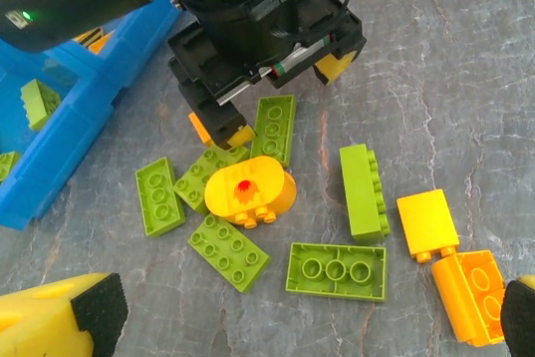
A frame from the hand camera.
1. Wiping the photo from its left edge toward its right edge, which gets reached sooner, the studded green brick at (161, 208) or the orange lego at (252, 190)?
the studded green brick
2. Would a person facing the camera see the orange lego at (252, 190) to the left of the studded green brick at (161, 208)?
yes
3. Holding the dropped green lego at (224, 246) still, which way must the gripper be shifted, left or right as the camera sees it, to end up at the dropped green lego at (224, 246)?
left
